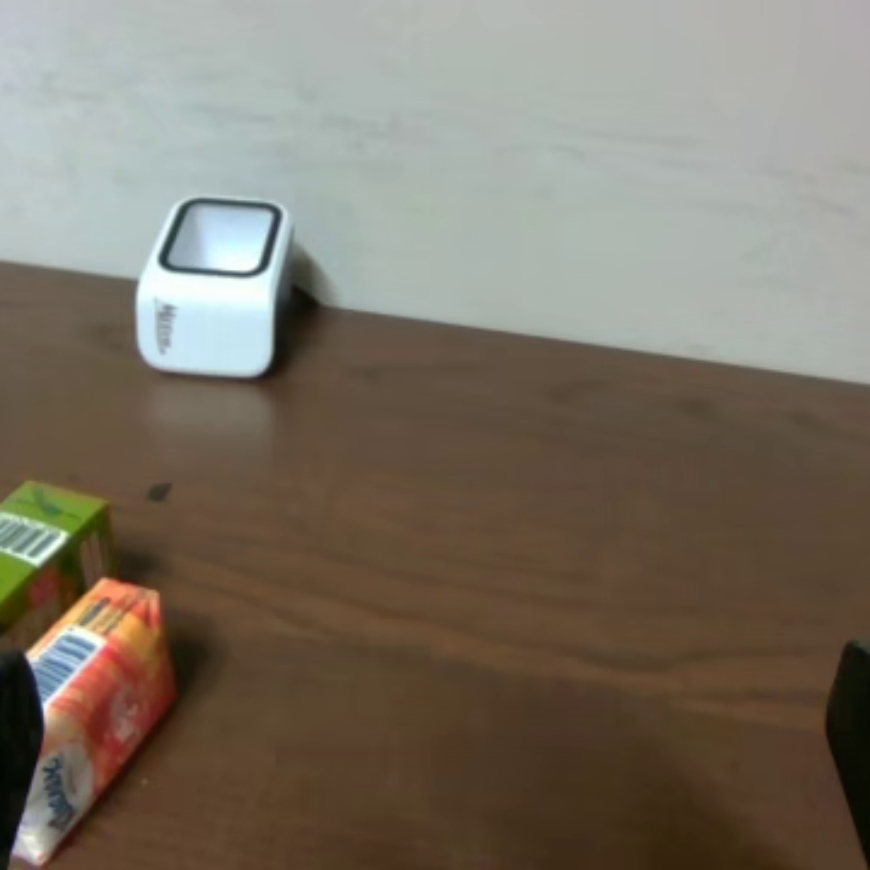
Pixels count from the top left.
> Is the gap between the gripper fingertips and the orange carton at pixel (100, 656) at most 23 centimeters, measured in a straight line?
yes
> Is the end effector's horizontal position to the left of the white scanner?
no
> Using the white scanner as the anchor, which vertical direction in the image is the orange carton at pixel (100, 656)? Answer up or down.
down
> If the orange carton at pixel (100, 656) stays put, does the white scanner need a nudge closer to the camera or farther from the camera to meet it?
closer
